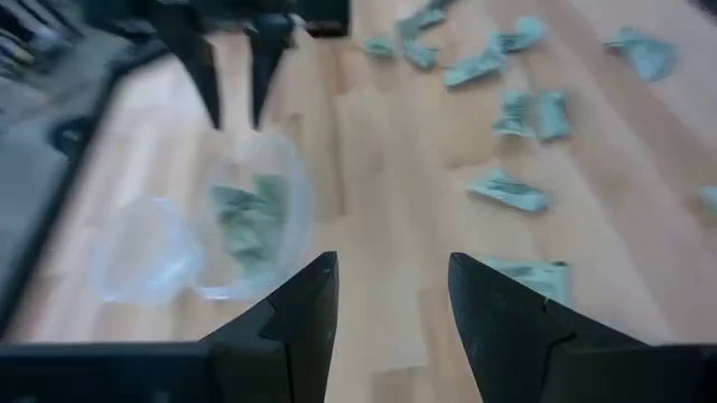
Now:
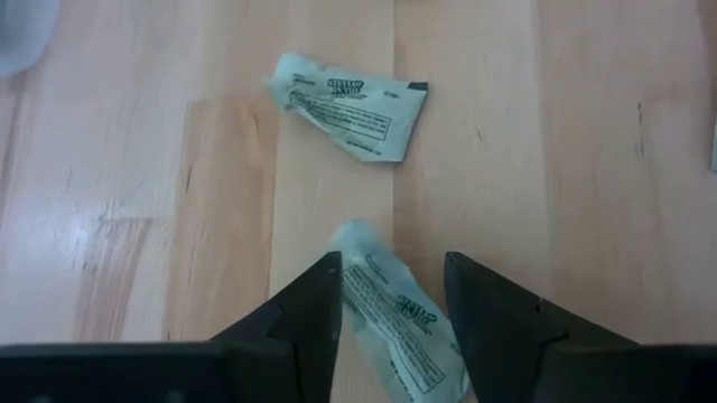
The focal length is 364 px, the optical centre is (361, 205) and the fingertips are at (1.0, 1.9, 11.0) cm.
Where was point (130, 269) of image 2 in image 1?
out of view
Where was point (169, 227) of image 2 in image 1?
[429, 370]
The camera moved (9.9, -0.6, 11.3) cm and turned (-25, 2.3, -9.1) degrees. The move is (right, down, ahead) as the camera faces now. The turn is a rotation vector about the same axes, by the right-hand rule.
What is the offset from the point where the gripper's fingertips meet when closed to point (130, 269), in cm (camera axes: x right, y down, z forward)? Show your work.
In image 1: out of view, so can't triangulate
Depth ≈ 14.3 cm
Right of the camera ≈ -9.2 cm
Down from the camera ≈ 2.6 cm
Offset = (right, down, depth) − fingertips = (-9.2, 2.6, 14.3) − (1.0, 1.9, 11.0) = (-10.2, 0.7, 3.3) cm
Between the fingers? no
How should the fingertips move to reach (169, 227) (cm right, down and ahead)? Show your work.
In image 1: (429, 370)
Lens distortion: small
With the camera's turn undone = (429, 370) rotated by (25, -2.3, 9.1) degrees = (396, 208)
Disparity in x = 396 − 169 = 227 px
Pixels from centre = 396 − 361 = 35 px
Depth = (focal length × move right − pixels from centre × move ahead) / disparity = (364 × 9.9 − 35 × 11.3) / 227 = (3603.6 − 395.5) / 227 = 3208.1 / 227 = 14.1 cm
Right of the camera = (x − centre x) × depth / focal length = (169 − 361) × 14.1 / 364 = -7.4 cm
Down from the camera = (y − centre y) × depth / focal length = (227 − 205) × 14.1 / 364 = 0.9 cm
Offset = (right, down, depth) − fingertips = (-7.4, 0.9, 14.1) − (1.0, 1.9, 11.0) = (-8.4, -1.0, 3.1) cm
Between the fingers? no
